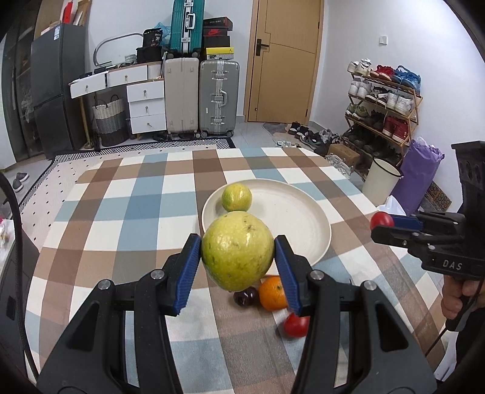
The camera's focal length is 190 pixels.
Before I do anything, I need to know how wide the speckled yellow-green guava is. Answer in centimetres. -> 4.6
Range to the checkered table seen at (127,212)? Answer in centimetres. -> 28.3
